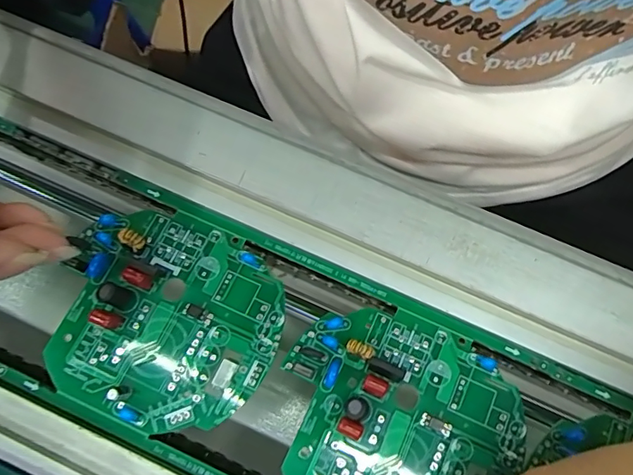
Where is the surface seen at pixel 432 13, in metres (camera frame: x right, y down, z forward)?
(0.051, -0.098, 0.211)

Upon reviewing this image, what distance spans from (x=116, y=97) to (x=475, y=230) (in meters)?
0.171

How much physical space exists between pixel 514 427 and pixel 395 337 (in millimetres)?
58

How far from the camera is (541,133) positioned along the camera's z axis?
246mm

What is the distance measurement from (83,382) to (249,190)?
0.100m

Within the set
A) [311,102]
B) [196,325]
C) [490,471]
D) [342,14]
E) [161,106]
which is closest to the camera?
[490,471]

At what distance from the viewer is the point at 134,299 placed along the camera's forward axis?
8.17 inches

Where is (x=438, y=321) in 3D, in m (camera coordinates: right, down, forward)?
(0.051, 0.035, 0.202)

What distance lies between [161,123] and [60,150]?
0.164 ft

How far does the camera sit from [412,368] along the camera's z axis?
196mm

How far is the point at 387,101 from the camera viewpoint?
0.883 ft

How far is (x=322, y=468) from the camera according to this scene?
7.31 inches

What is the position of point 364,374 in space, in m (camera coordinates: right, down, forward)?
(0.020, 0.055, 0.196)

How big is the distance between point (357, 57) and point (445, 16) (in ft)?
0.191

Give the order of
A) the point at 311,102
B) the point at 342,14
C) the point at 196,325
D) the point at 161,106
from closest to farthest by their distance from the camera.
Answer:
the point at 196,325, the point at 161,106, the point at 342,14, the point at 311,102

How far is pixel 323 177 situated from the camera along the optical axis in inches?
8.31

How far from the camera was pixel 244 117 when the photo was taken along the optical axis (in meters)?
0.221

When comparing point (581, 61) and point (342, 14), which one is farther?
point (342, 14)

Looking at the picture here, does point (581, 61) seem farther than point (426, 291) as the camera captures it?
Yes

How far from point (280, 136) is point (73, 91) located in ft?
0.317

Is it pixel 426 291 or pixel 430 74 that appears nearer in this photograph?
pixel 426 291

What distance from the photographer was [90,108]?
229mm

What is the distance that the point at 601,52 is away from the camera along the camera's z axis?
216 millimetres
